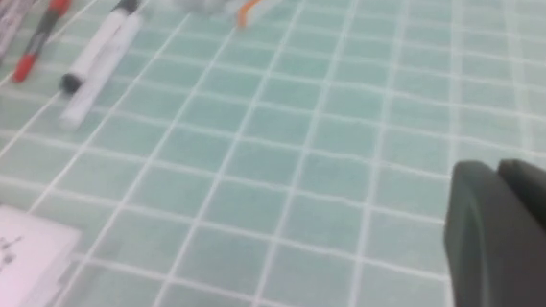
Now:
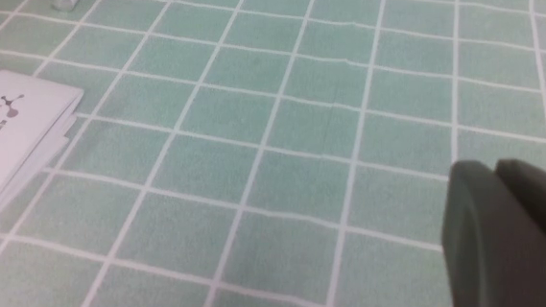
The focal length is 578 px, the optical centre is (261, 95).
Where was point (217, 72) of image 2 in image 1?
[214, 208]
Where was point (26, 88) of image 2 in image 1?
[23, 229]
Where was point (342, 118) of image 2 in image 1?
[338, 269]
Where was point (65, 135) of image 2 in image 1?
[59, 281]
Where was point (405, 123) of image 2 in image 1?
[401, 277]
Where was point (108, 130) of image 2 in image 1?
[103, 275]
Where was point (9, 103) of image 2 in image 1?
[5, 246]
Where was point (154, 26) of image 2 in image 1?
[156, 153]
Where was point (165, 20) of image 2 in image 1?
[166, 146]
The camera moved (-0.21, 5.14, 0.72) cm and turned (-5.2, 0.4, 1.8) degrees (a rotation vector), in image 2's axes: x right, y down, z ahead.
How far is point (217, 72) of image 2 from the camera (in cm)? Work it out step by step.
In image 1: (214, 208)
Lens distortion: small
Corrected for the turn = (214, 208) rotated by (5.2, -0.4, -1.8) degrees = (213, 156)
Shift in y = 156 - 72 = 84 px
Pixels from centre = 156 - 95 = 61 px
Depth = (focal length * move down - pixels from centre * move ahead) / shift = (578 * 5.14 - 61 * 0.72) / 84 = (2970.92 - 43.92) / 84 = 2927 / 84 = 34.8 cm
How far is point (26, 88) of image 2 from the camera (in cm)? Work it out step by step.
In image 1: (23, 229)
Lens distortion: small
Corrected for the turn = (23, 229) rotated by (5.2, -0.4, -1.8) degrees = (26, 182)
Shift in y = 182 - 88 = 94 px
Pixels from centre = 182 - 95 = 87 px
Depth = (focal length * move down - pixels from centre * move ahead) / shift = (578 * 5.14 - 87 * 0.72) / 94 = (2970.92 - 62.64) / 94 = 2908.28 / 94 = 30.9 cm
